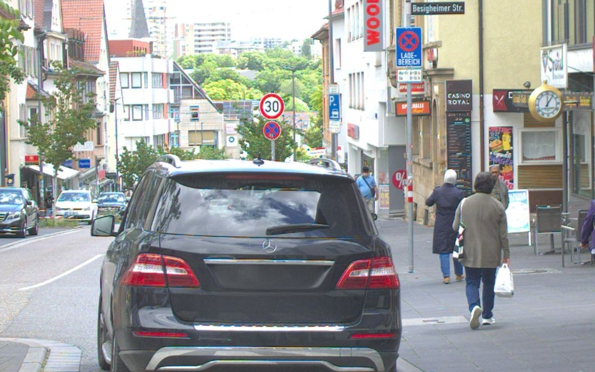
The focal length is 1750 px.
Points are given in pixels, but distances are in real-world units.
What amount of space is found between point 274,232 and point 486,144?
34.9 metres

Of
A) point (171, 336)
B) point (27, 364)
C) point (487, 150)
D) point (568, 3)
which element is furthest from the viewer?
point (487, 150)

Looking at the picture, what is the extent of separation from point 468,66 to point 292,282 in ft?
115

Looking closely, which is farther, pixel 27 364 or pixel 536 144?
pixel 536 144

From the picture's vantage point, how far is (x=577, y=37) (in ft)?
150

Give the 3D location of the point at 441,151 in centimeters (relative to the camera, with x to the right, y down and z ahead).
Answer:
(408, -97, 4975)

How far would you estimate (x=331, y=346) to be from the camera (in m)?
10.9

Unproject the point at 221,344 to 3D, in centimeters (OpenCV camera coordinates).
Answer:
(-46, 97, 1072)

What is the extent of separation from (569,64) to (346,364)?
28.7 metres

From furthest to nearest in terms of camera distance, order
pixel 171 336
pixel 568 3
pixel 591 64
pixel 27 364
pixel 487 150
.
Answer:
pixel 487 150
pixel 568 3
pixel 591 64
pixel 27 364
pixel 171 336

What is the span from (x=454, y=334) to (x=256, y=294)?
7.20 meters

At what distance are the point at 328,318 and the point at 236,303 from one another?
1.92 feet

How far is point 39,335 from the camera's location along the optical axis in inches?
709

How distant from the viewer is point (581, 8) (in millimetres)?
40675

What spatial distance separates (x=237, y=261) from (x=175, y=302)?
1.51 ft

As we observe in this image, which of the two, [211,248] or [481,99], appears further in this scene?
[481,99]

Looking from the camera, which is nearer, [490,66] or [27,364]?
[27,364]

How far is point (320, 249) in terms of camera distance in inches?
432

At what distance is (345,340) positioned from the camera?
10.9 meters

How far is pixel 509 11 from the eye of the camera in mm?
45567

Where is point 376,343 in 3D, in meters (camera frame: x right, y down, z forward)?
(0.49, 0.97, 10.85)

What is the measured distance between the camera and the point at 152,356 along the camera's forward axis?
10800 millimetres

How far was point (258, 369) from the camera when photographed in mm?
10813
